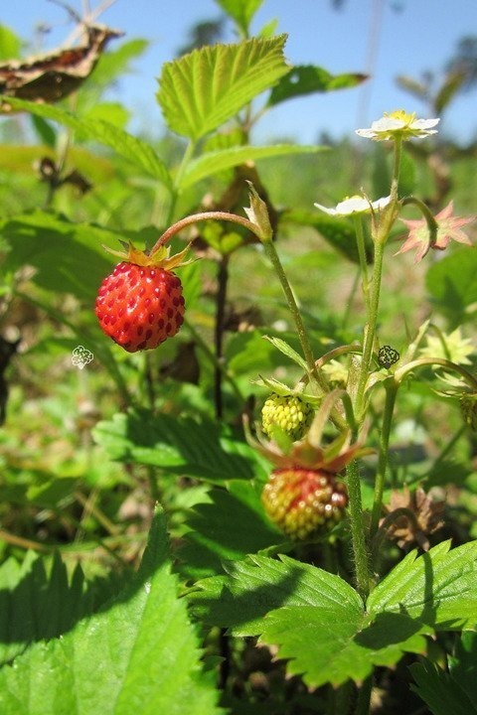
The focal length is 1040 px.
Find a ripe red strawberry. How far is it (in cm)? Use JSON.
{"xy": [141, 300], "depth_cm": 15.1}
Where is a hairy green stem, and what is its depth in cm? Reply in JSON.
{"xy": [301, 329], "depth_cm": 14.7}
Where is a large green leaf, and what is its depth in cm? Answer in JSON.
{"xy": [272, 594], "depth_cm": 15.1}
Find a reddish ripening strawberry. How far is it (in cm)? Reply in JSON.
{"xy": [306, 479], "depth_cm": 13.4}
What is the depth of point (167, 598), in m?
0.14
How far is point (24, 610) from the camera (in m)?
0.18
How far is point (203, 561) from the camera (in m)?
0.17
